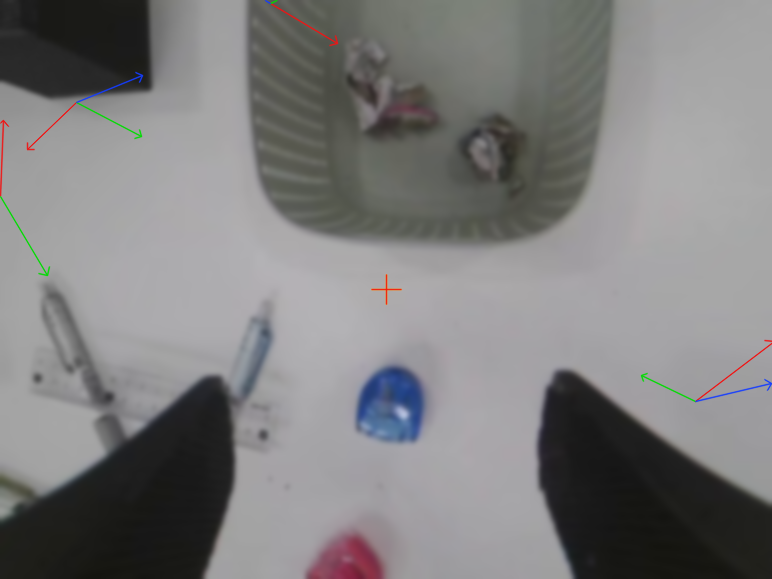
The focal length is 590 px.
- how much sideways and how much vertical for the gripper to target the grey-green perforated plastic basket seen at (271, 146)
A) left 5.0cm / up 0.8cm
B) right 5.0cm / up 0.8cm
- A
